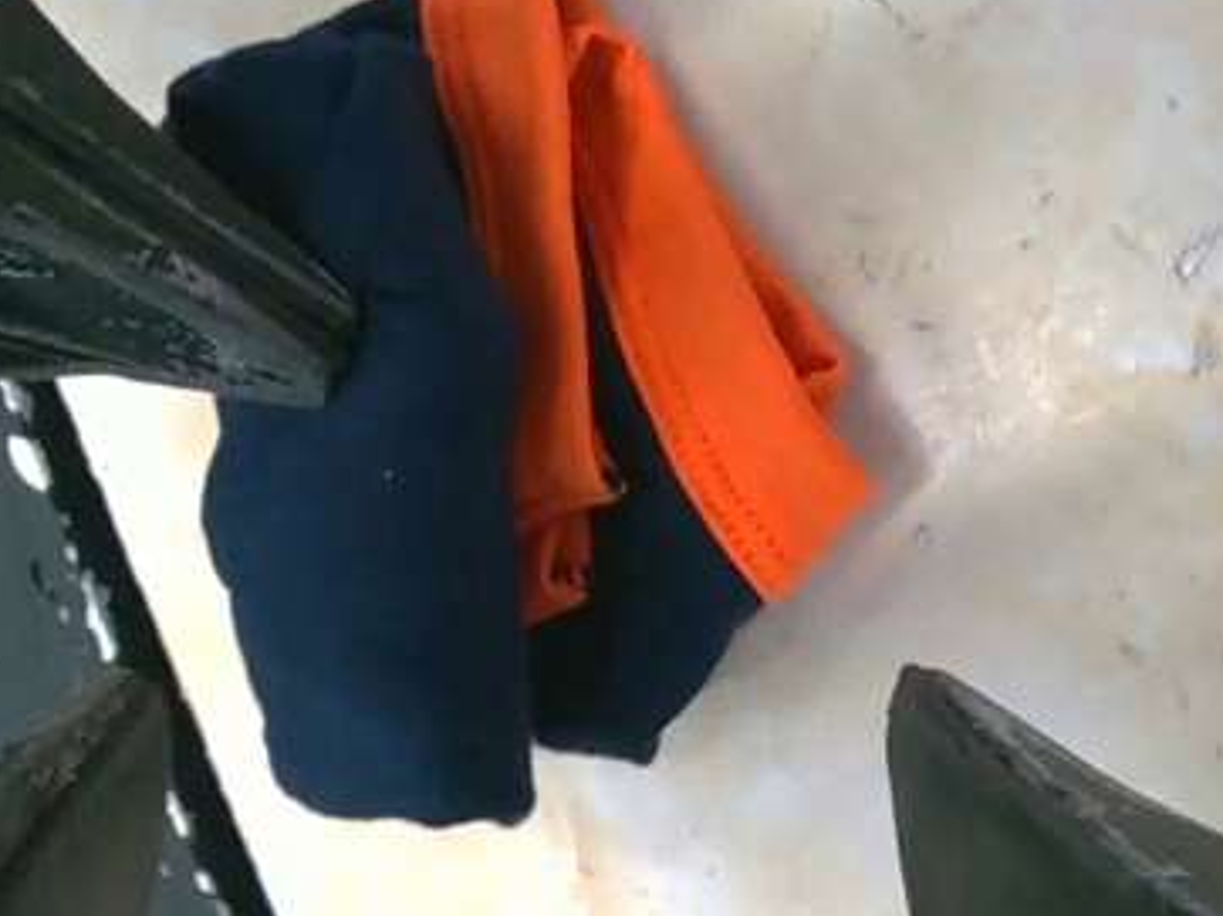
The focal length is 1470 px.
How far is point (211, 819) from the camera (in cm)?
25.9
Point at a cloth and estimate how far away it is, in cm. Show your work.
Location: (511, 528)
Edges: (302, 36), (653, 753)
Size in pixels = √((653 − 302)² + (753 − 36)²) = 798 px
True size ≈ 9.9 cm
Depth = focal length × true size / size in pixels = 1470 × 9.9 / 798 = 18.2 cm
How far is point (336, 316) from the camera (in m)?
0.17
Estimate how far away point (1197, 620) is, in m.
0.17
